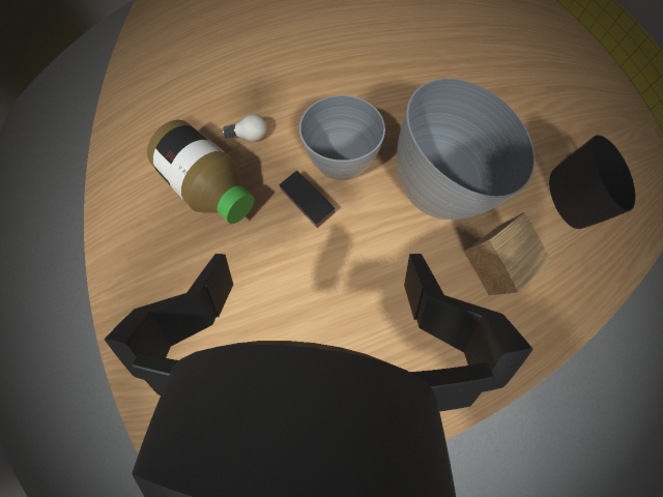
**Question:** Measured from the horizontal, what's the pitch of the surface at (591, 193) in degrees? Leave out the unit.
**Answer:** 89

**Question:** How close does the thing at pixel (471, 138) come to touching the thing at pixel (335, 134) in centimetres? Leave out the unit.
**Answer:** 1.2

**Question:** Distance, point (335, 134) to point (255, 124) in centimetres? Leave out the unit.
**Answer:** 7.8

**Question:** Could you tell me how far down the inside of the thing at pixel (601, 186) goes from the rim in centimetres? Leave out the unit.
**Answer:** 7.4

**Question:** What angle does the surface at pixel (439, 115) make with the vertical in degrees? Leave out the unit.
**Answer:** 7

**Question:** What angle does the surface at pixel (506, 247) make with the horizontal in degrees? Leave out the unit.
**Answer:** 0

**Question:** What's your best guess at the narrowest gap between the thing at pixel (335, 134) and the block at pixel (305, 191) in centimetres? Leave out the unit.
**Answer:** 1.4

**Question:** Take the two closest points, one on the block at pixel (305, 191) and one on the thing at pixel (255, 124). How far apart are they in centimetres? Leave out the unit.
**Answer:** 5.6

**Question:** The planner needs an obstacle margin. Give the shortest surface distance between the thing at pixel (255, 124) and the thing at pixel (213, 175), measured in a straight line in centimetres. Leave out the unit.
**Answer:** 1.6

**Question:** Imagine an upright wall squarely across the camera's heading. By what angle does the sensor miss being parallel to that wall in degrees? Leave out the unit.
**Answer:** 78

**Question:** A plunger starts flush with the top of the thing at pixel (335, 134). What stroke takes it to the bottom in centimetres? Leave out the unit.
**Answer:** 4.5

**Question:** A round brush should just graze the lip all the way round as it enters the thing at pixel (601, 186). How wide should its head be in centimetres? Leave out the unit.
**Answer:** 8.4

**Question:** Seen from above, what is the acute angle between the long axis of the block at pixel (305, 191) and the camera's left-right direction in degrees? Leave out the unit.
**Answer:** 48

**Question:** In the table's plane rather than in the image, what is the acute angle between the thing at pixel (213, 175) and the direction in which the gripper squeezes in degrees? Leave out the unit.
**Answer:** 40

